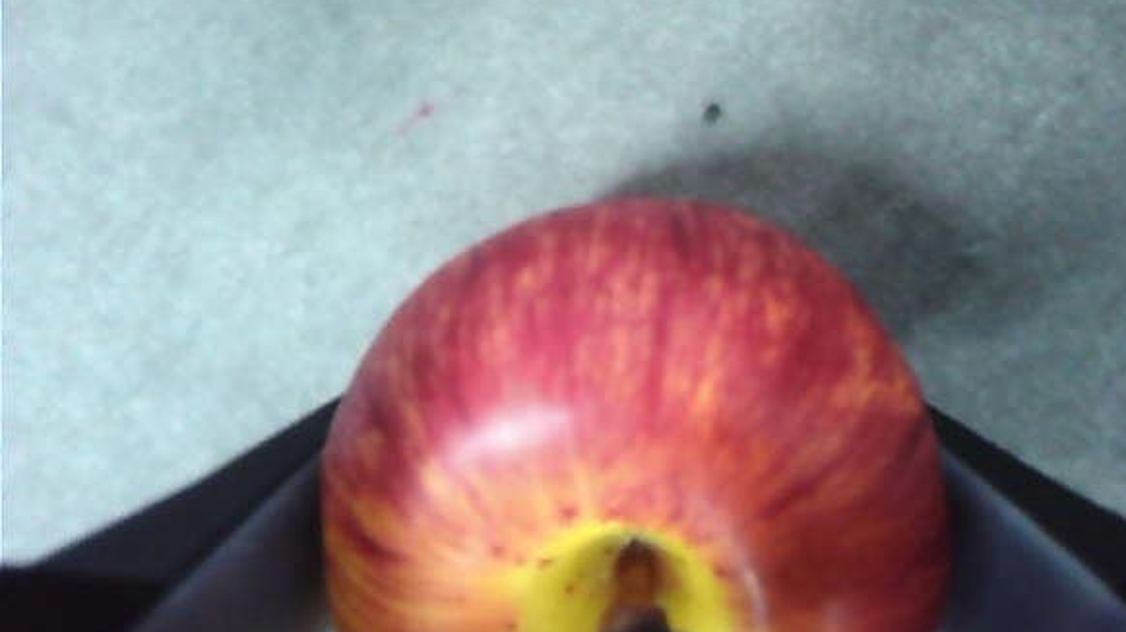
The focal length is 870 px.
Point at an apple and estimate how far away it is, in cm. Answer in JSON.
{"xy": [634, 458], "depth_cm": 8.0}
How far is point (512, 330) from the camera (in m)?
0.084
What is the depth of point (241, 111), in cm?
15.2
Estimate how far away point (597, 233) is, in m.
0.090
